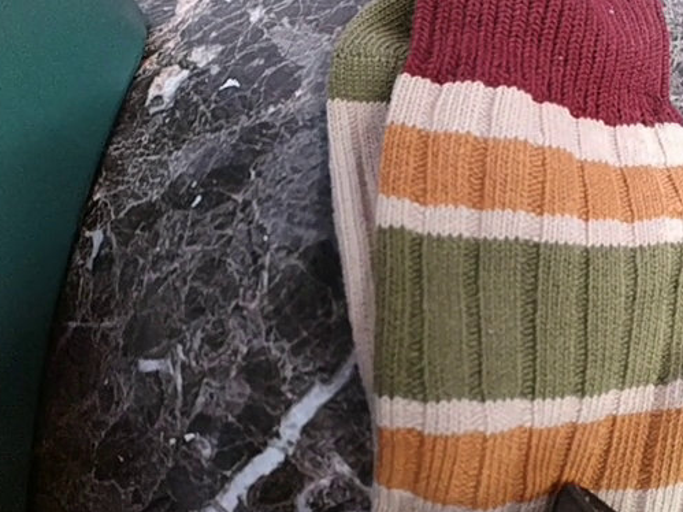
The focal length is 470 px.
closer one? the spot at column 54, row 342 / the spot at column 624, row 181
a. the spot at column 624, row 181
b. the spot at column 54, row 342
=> a. the spot at column 624, row 181
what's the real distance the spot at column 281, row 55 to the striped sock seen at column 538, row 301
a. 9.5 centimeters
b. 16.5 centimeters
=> a. 9.5 centimeters
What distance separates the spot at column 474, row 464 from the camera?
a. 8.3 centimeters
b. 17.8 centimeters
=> a. 8.3 centimeters
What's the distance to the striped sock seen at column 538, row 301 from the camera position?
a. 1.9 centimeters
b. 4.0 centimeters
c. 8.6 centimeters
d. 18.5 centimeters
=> c. 8.6 centimeters
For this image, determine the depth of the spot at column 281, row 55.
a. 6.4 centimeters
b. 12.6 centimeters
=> b. 12.6 centimeters
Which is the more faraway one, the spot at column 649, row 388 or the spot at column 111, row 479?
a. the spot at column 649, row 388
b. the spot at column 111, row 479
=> b. the spot at column 111, row 479
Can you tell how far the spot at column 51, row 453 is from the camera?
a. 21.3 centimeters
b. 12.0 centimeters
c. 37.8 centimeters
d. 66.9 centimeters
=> b. 12.0 centimeters
